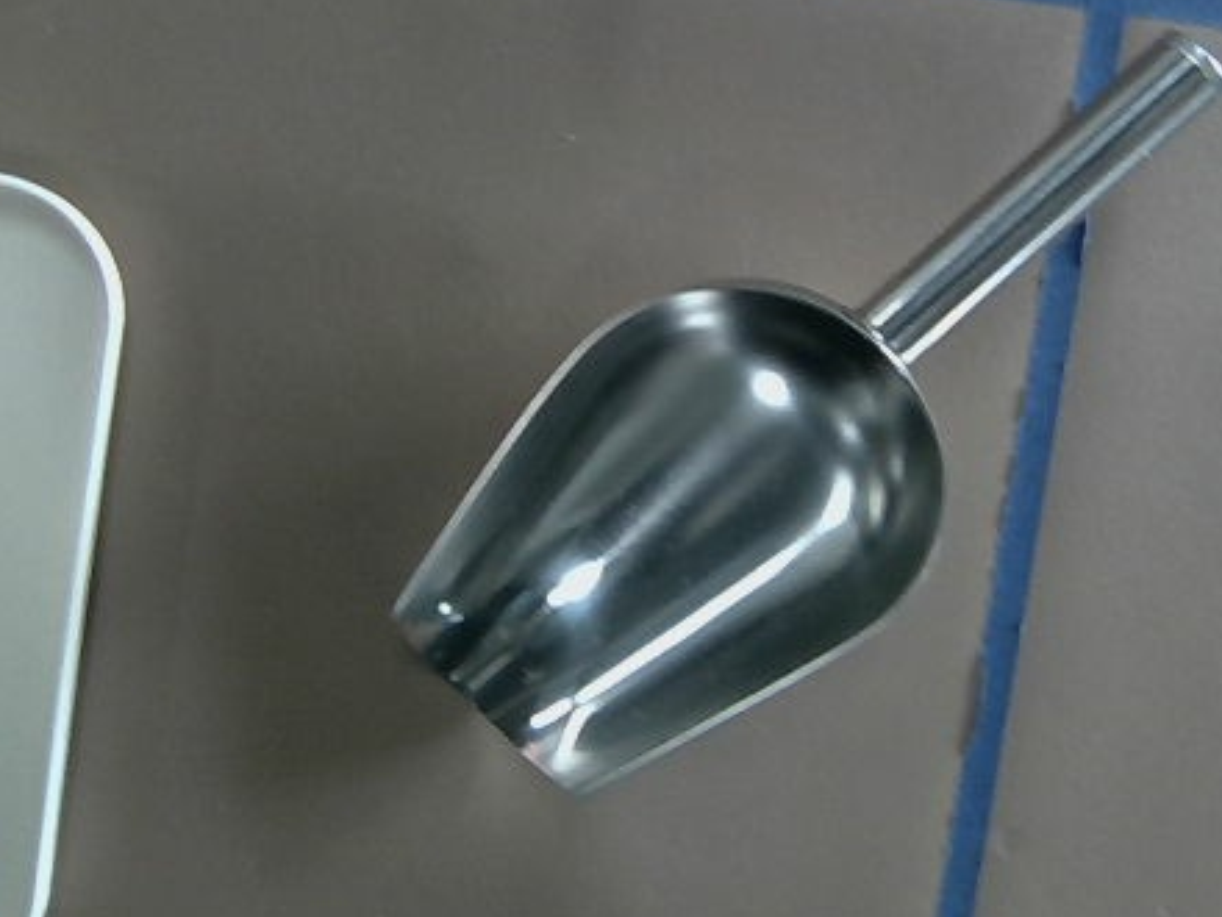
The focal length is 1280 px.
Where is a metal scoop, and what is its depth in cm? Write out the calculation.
Position in the image: (709, 504)
Endpoints: (493, 719), (1174, 37)
Size in the image = √((1174 − 493)² + (719 − 37)²) = 964 px
Actual size ≈ 23.6 cm
Distance from the camera = focal length × actual size ÷ size in the image = 1280 × 23.6 ÷ 964 = 31.3 cm
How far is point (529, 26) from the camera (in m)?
0.34
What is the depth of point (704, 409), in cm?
30.9
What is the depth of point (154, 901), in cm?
35.3
